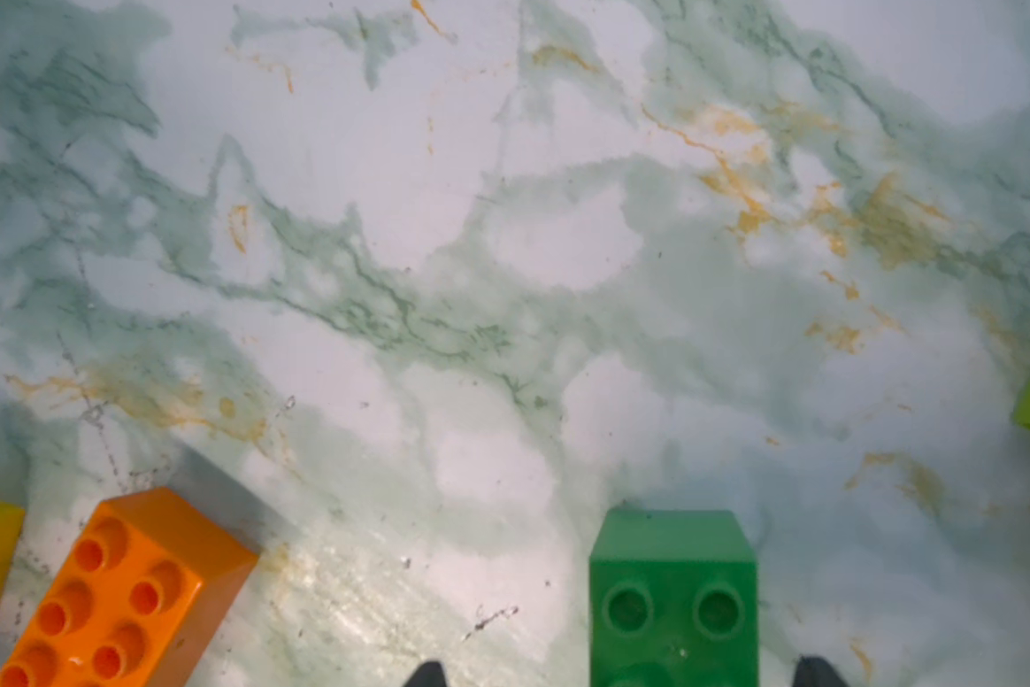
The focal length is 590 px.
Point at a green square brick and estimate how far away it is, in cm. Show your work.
Pixel: (673, 626)
Edges: (591, 625), (758, 624)
Size in pixels = √((758 - 591)² + (625 - 624)²) = 167 px
Physical size ≈ 3.1 cm
Depth = focal length × physical size / size in pixels = 590 × 3.1 / 167 = 11.0 cm
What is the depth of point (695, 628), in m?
0.11
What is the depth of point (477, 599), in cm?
15.1
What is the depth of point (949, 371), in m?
0.14
